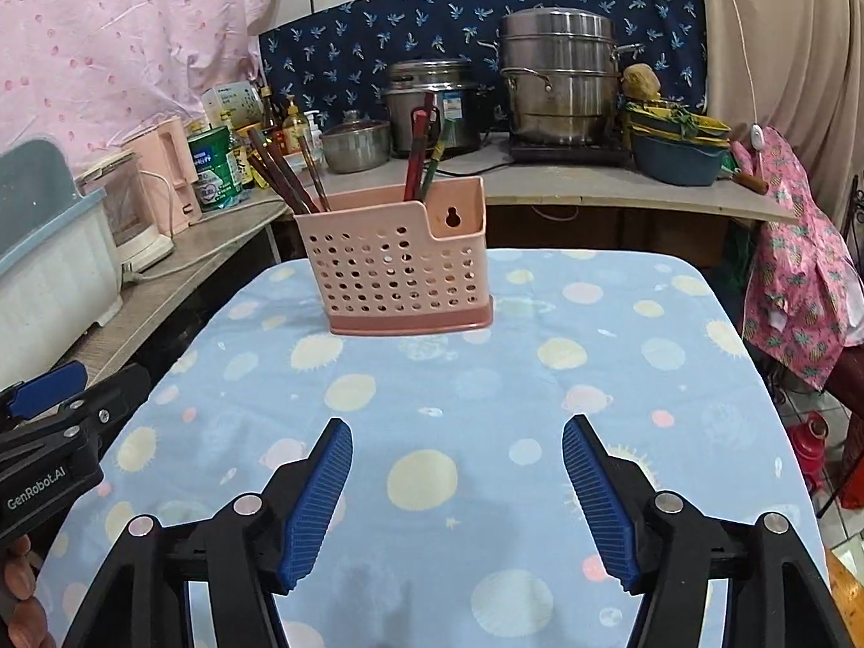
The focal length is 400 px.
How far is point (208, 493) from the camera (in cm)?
26.9
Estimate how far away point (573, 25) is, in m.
0.620
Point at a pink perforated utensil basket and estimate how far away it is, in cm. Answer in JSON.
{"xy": [396, 268], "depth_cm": 37.9}
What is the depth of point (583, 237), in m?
0.801
